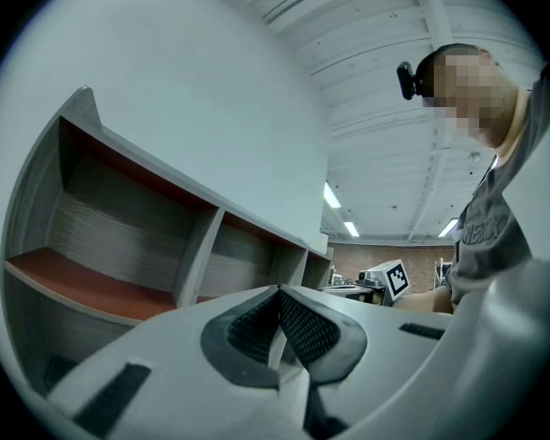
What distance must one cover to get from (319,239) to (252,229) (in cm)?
36.1

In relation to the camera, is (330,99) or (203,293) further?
(330,99)

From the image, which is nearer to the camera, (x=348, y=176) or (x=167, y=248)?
(x=167, y=248)

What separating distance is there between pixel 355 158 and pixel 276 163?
1.944 metres

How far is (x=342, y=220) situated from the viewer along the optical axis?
3.485m

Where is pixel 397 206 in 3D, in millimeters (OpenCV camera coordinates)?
(2830, -303, 2544)

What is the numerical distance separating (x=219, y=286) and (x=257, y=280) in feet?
0.470

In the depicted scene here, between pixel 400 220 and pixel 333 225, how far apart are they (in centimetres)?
208.1

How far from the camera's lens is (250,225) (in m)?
0.310

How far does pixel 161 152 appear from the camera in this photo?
246mm

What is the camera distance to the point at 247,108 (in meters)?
0.428

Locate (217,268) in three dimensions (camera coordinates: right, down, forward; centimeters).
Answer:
(-16.1, 13.8, 35.6)

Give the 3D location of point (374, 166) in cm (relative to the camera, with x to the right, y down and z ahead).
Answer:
(161.0, -86.0, 185.9)

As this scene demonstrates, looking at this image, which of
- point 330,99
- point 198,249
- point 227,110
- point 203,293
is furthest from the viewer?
point 330,99

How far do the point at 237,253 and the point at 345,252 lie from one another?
546.5 centimetres

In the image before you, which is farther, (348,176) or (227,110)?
(348,176)

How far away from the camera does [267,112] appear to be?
505 millimetres

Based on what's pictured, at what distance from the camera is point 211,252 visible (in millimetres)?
346

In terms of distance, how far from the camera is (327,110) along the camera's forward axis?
1119 mm

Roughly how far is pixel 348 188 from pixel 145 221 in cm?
303.0

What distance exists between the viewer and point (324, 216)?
4073 millimetres

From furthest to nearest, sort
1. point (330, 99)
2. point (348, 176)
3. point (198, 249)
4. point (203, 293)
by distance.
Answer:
point (348, 176) > point (330, 99) > point (203, 293) > point (198, 249)

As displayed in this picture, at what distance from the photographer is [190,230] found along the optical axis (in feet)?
0.994
